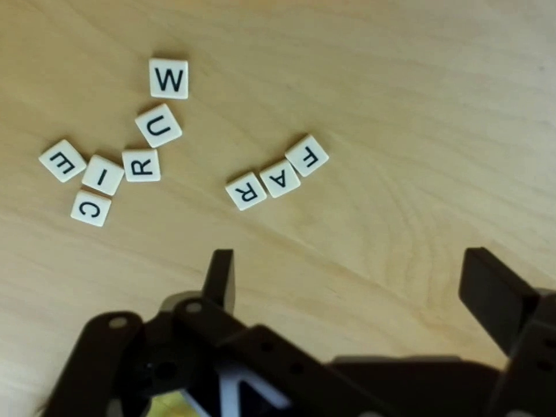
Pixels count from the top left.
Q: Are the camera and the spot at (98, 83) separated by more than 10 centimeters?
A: yes
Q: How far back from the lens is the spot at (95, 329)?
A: 10.3 centimeters
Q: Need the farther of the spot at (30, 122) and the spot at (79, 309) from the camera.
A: the spot at (79, 309)
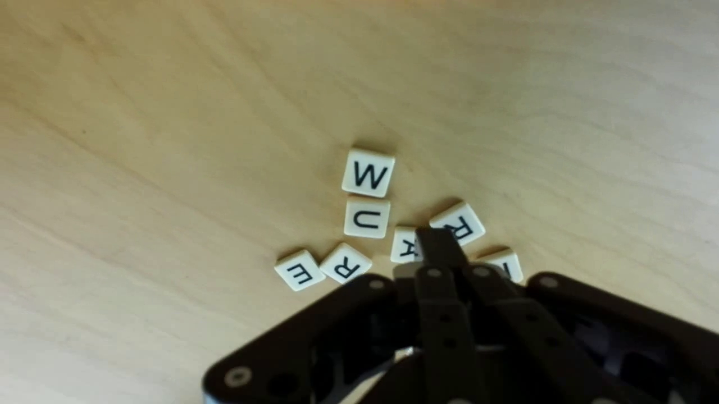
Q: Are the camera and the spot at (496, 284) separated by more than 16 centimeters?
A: no
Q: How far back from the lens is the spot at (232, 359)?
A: 9.1 centimeters
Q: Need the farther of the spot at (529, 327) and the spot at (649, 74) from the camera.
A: the spot at (649, 74)
